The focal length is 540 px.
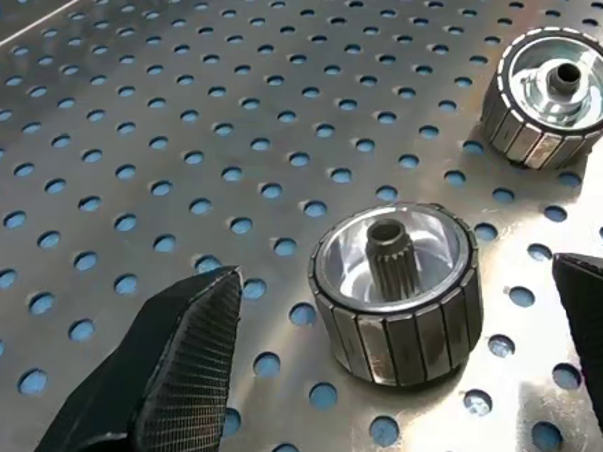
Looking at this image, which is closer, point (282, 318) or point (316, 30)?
point (282, 318)

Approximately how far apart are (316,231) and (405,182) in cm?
3.3

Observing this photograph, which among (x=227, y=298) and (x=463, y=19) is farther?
(x=463, y=19)

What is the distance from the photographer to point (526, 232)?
149mm

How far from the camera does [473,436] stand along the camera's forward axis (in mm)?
115

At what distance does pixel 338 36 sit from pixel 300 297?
4.99 inches

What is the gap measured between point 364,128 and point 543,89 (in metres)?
0.06

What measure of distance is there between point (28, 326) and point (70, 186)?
5.1 centimetres

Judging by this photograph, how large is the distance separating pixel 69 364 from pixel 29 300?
2.6cm

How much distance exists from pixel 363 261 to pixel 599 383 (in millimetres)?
50

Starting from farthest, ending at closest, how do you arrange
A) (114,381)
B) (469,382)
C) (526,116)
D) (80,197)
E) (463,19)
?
1. (463,19)
2. (80,197)
3. (526,116)
4. (469,382)
5. (114,381)

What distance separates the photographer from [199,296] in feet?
0.29

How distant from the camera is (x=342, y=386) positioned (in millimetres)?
126

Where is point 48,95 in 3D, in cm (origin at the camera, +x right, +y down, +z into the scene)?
(-9.6, -5.0, 21.5)

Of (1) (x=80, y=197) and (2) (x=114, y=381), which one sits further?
(1) (x=80, y=197)

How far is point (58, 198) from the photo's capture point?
7.01 inches

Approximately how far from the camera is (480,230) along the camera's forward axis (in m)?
0.15

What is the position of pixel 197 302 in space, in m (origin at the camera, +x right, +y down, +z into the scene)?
(-0.016, 0.012, 0.087)

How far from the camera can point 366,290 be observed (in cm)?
11.1

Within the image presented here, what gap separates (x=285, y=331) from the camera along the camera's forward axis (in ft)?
0.45

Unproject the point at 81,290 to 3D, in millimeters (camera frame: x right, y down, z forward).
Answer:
(-60, 18, 155)

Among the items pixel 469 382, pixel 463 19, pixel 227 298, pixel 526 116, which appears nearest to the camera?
pixel 227 298

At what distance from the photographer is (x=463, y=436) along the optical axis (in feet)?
0.38
